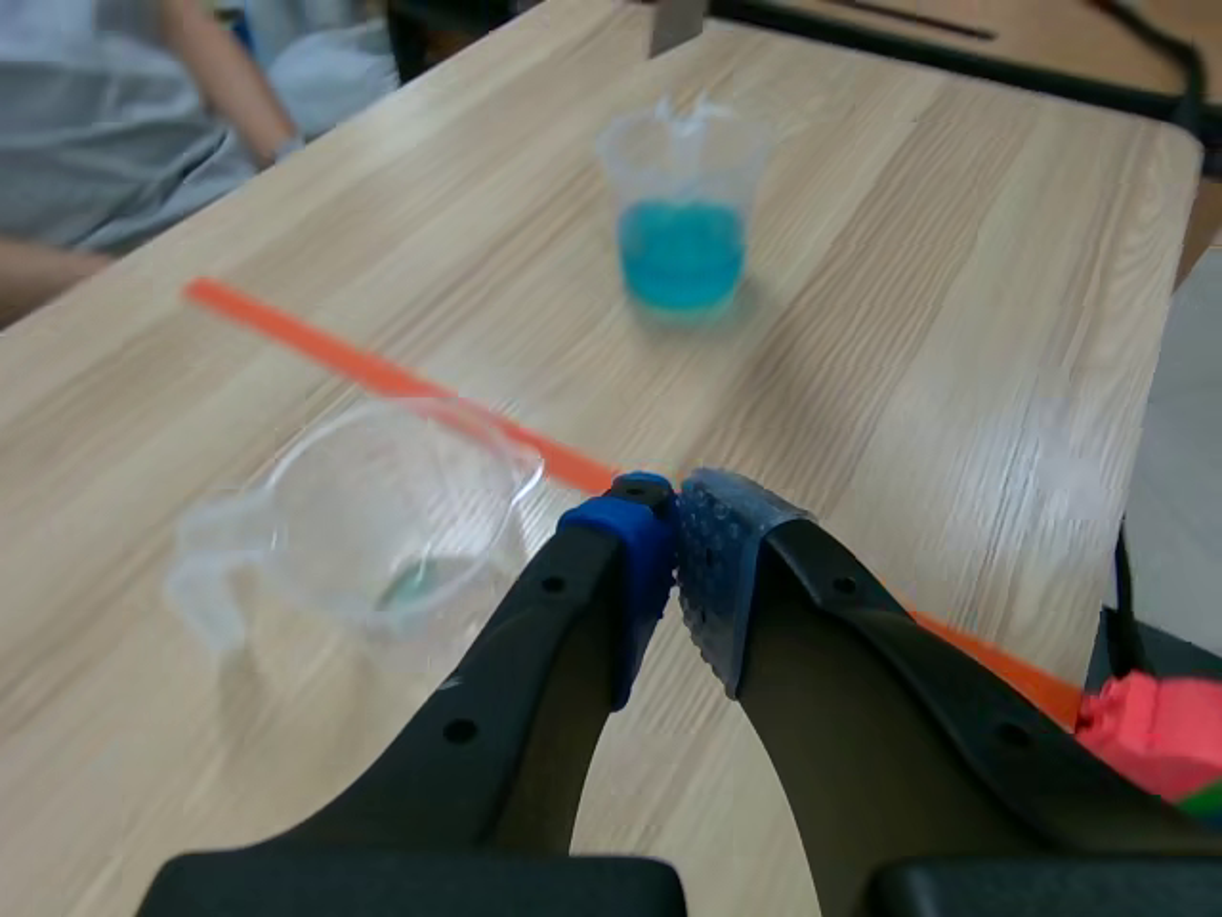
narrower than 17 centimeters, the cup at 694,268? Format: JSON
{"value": true}
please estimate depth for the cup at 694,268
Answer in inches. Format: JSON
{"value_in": 17}
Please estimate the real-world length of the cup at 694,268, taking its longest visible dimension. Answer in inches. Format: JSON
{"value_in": 4}
